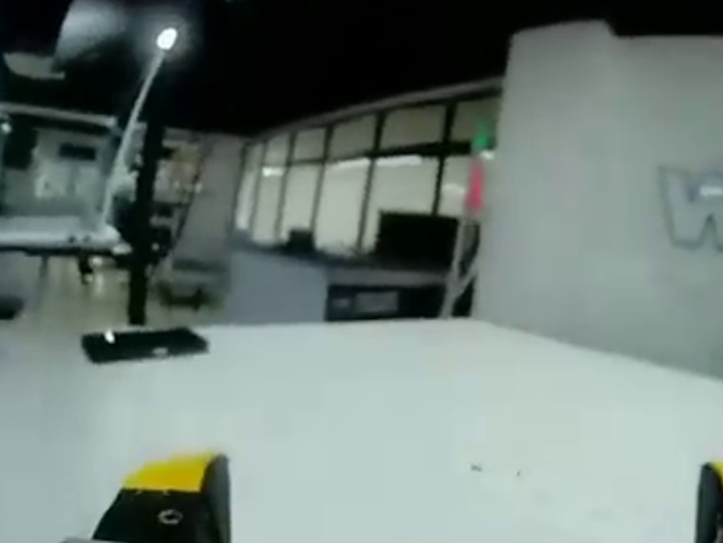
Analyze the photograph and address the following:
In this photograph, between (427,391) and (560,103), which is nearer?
(427,391)

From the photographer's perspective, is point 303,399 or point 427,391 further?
point 427,391

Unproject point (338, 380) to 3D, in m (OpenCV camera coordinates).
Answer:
(-0.030, 0.131, 0.500)

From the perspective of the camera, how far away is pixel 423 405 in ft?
1.462

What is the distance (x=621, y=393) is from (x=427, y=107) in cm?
407.6

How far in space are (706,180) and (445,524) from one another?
2486mm

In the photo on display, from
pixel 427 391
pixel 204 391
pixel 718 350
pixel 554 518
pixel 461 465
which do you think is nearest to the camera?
pixel 554 518

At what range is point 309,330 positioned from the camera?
0.732 m

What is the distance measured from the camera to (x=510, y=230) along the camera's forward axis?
2590mm

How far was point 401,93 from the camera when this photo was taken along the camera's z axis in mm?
4246

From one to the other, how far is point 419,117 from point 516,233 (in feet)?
7.141

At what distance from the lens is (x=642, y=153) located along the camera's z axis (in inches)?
79.42

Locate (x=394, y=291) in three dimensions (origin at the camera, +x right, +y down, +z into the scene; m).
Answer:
(0.194, 0.118, 2.501)

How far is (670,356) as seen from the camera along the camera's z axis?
1840mm

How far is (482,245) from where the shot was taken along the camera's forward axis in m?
2.717

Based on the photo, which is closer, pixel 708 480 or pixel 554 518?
pixel 708 480

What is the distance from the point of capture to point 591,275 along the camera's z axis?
2.230m

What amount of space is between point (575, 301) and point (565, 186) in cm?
72.2

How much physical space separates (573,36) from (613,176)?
1059 mm

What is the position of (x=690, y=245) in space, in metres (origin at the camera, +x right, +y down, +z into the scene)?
(1.806, -0.150, 1.809)

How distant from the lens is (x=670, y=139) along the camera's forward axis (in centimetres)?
188.7

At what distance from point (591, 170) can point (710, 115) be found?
0.859 meters

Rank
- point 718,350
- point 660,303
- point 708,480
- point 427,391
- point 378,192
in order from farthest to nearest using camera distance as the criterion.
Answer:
1. point 378,192
2. point 660,303
3. point 718,350
4. point 427,391
5. point 708,480
